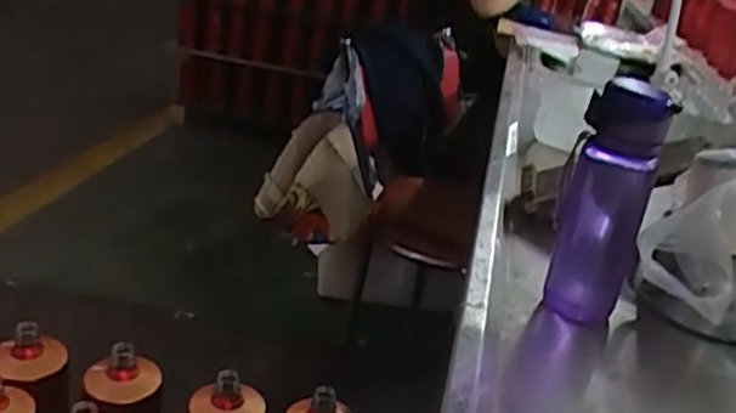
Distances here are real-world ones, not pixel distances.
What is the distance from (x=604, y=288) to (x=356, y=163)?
837 millimetres

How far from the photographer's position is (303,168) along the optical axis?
147.6cm

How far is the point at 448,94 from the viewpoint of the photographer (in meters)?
1.756

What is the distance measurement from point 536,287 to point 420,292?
1.085 meters

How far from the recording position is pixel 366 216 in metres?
1.578

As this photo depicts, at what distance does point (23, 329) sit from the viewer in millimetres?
855

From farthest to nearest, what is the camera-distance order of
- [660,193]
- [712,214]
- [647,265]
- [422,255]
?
[422,255], [660,193], [647,265], [712,214]

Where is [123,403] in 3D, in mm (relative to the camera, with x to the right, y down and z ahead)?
(-264, 213, 843)

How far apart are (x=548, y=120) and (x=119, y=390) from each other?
832mm

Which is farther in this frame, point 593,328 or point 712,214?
point 593,328

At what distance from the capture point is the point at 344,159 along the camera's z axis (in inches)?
60.24

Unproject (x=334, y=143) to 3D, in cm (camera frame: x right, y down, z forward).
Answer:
(-6.3, -11.9, 148.7)

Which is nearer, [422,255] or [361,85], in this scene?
[361,85]

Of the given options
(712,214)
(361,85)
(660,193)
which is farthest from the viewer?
(361,85)

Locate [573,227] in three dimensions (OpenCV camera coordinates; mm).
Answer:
(197, 20, 747)

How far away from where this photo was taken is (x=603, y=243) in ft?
2.433

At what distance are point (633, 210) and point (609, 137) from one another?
0.073 m

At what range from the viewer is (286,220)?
152.2 centimetres

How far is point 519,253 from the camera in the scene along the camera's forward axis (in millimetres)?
929

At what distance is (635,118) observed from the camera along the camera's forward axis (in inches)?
28.88

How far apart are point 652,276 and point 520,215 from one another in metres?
0.281

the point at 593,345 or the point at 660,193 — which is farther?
the point at 660,193

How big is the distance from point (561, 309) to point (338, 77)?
2.871ft
